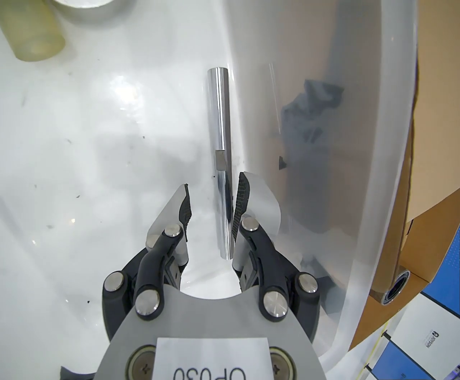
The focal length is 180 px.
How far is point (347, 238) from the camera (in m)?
0.078
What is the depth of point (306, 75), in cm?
7.6
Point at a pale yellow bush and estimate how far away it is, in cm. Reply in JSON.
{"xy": [32, 40], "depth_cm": 8.0}
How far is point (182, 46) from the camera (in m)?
0.112
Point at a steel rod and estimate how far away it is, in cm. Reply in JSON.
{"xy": [219, 137], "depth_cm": 12.9}
